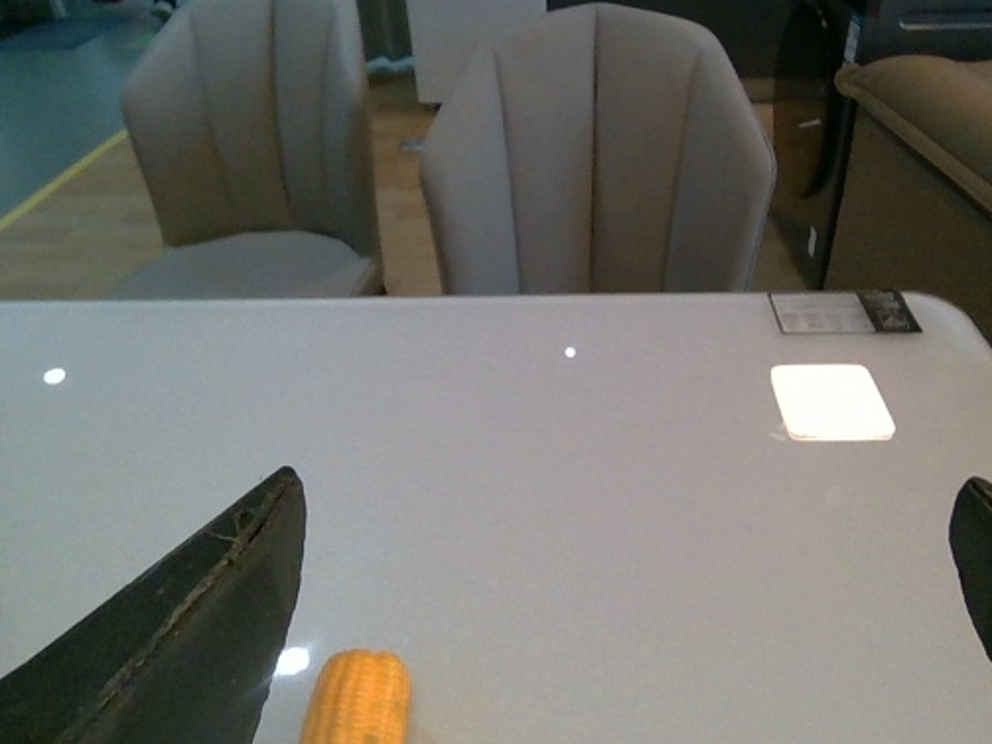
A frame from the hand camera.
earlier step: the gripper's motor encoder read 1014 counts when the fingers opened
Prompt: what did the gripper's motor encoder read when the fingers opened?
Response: it read 1014 counts.

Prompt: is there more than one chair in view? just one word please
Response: yes

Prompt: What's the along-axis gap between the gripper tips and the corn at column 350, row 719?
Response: 15.8 cm

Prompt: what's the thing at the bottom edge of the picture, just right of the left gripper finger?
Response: an ear of corn

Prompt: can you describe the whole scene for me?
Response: a glossy, light-coloured table fills most of the view, with dark gripper fingers reaching in from both sides and a yellow-orange ear of corn near the bottom. two padded grey chairs stand on the far side, with a wood-look floor and a brown piece of furniture behind.

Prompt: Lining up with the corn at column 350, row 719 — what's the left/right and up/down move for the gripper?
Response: 11.3 cm left and 28.9 cm down

